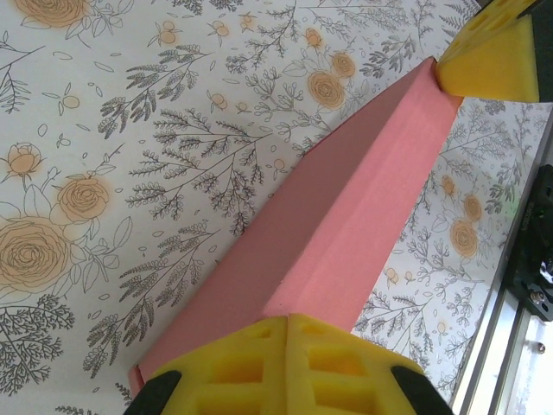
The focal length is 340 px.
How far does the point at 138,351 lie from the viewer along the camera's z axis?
0.195 metres

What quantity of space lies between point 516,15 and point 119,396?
262 mm

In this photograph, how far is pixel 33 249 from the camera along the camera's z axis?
18.7 centimetres

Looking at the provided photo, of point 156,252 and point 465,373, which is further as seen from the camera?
point 465,373

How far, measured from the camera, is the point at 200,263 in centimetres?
22.3

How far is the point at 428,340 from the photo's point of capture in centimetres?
28.6

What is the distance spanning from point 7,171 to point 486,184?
43.2cm

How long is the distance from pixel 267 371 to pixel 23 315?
17.7 cm

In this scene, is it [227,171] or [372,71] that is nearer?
[227,171]

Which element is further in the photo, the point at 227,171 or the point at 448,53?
the point at 227,171

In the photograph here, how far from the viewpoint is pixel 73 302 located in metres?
0.188

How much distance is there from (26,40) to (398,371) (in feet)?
0.905

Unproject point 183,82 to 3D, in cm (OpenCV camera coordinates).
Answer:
(-7.2, -9.5, 25.3)

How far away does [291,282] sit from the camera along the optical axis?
4.14 inches

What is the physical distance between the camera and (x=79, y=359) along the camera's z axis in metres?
0.182

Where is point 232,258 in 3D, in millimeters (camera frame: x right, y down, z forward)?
(-29, 31, 204)

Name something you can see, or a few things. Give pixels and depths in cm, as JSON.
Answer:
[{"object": "box", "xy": [346, 216], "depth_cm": 12.1}]

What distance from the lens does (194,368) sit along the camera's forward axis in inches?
2.55
